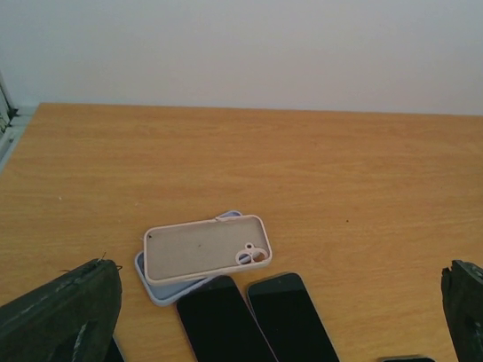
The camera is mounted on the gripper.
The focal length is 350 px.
Find the gripper displacement, left-right and up-down in the camera view, that aligns it with the phone at 283,308. No need to be exact. Use a full sentence.
Answer: Lining up the fingers on the phone at 283,308 means moving them 0 cm right and 26 cm down.
Along the gripper's forward direction, how far do the fingertips have left to the phone at 283,308? No need to be exact. Use a full sentence.
Answer: The approach-axis offset between the TCP and the phone at 283,308 is 21 cm.
